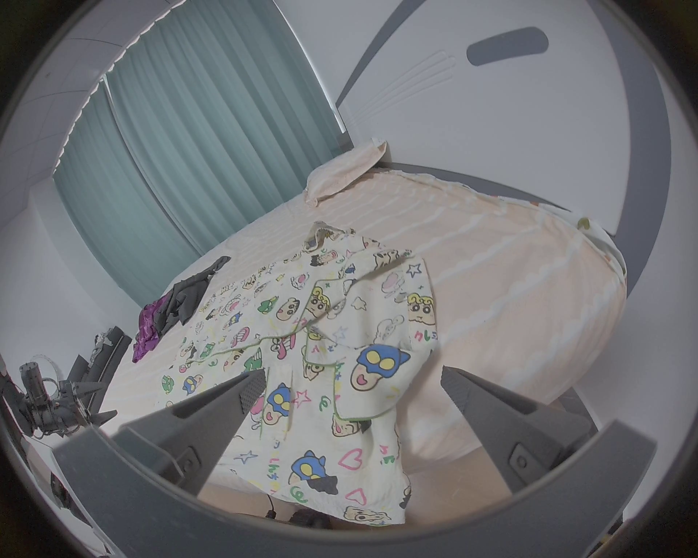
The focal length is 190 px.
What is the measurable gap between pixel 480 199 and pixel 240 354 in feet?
1.72

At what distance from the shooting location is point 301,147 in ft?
4.42

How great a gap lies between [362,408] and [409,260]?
21.2 centimetres

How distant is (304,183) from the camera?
59.88 inches

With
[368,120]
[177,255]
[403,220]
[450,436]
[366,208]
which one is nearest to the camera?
[450,436]

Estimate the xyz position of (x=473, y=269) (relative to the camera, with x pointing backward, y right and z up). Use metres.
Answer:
(-0.218, 0.164, 0.013)

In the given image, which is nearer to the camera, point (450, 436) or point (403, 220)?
point (450, 436)

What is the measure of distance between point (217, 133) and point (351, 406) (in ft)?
6.30

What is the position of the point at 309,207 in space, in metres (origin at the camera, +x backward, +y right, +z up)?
(-0.770, -0.168, 0.309)

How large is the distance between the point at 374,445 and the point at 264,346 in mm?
204

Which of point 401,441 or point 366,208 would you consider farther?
point 366,208

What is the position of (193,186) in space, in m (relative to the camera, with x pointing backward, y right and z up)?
(-1.261, -1.378, 0.826)

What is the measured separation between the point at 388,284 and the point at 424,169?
465 mm

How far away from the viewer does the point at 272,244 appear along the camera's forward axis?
0.62m

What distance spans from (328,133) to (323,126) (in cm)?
7.7

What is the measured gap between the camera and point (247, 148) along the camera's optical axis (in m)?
1.22

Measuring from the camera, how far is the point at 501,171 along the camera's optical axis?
0.857ft

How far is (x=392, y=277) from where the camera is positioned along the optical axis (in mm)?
271

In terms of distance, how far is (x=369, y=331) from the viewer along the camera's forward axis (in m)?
0.22

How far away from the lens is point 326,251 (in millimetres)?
397

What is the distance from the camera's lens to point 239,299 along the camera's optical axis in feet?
1.41

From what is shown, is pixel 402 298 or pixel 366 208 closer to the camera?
pixel 402 298

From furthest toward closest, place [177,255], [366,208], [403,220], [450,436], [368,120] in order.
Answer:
[177,255]
[368,120]
[366,208]
[403,220]
[450,436]
